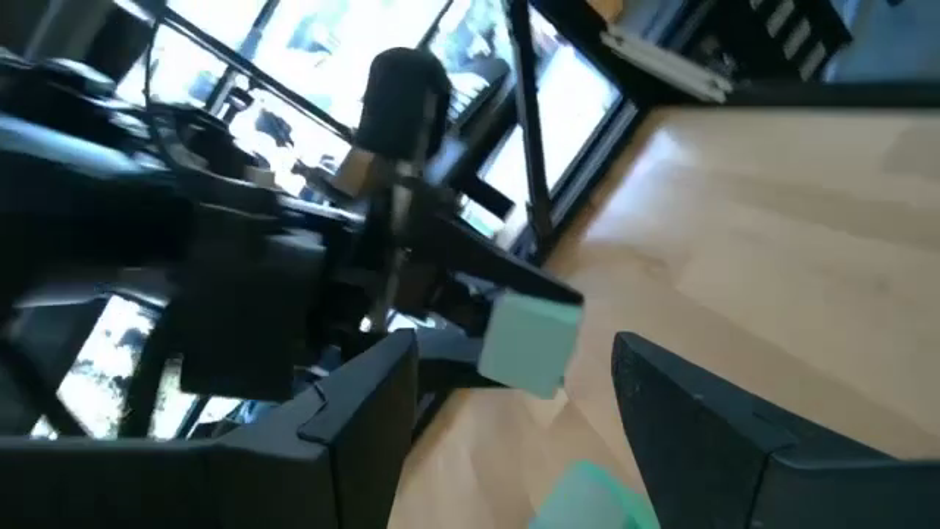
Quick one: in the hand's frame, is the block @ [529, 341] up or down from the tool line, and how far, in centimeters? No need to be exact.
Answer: down by 3 cm
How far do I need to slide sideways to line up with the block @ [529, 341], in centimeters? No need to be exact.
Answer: right by 1 cm
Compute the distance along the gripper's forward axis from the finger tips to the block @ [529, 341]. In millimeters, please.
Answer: 61 mm
